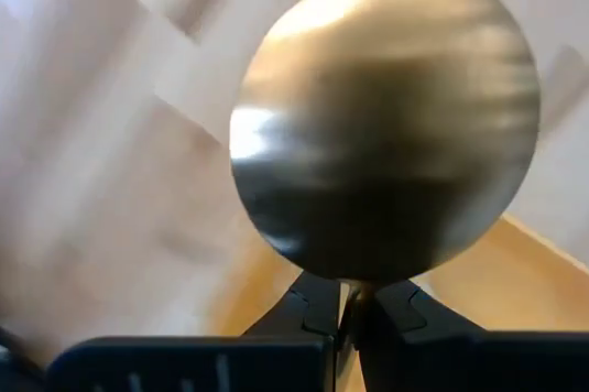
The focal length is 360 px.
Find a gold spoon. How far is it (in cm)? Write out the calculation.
Position in the image: (383, 143)
Edge pixels: (231, 142), (535, 142)
Apparent size = 535 − 231 = 304 px
Physical size ≈ 5.5 cm
Distance = focal length × physical size ÷ apparent size = 360 × 5.5 ÷ 304 = 6.5 cm
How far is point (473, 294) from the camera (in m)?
0.225
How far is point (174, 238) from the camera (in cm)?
21.4
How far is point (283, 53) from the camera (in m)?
0.062
